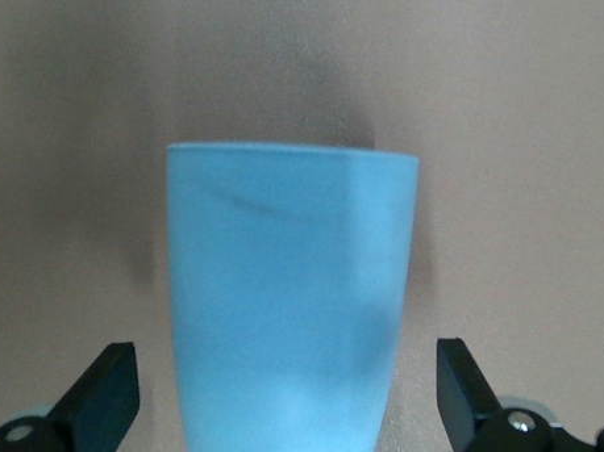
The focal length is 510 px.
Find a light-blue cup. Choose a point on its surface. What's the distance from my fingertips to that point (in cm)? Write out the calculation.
Where the fingertips would meet: at (288, 355), depth ~ 16.4 cm
Light-blue cup: at (290, 237), depth ~ 13.0 cm
Ahead = object depth - fingertip depth = 13.0 - 16.4 = -3.4 cm
Right of the fingertips ~ 0.3 cm
Down from the fingertips ~ -4.3 cm
Straight-line distance = sqrt(ahead**2 + right**2 + down**2) = sqrt((-3.4)**2 + 0.3**2 + (-4.3)**2) = 5.5 cm
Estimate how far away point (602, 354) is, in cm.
19.8
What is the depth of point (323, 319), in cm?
13.3
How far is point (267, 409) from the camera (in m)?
0.131
